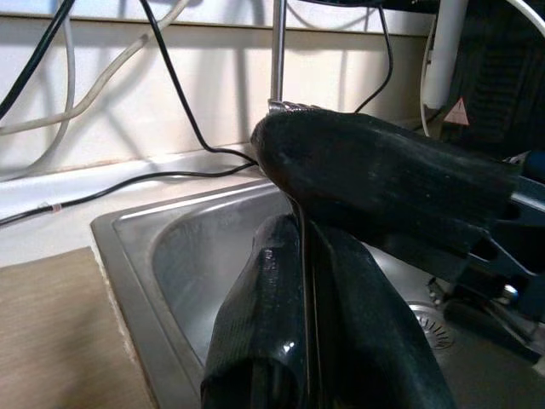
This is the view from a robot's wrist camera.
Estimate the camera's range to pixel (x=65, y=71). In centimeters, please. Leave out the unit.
36.7

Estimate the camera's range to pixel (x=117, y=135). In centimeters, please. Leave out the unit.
43.8

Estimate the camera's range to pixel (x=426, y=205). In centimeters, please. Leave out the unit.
8.1

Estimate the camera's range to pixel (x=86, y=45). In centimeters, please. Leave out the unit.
37.2

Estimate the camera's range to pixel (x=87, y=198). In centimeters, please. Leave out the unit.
42.0

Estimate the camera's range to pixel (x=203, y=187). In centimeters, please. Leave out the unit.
47.8

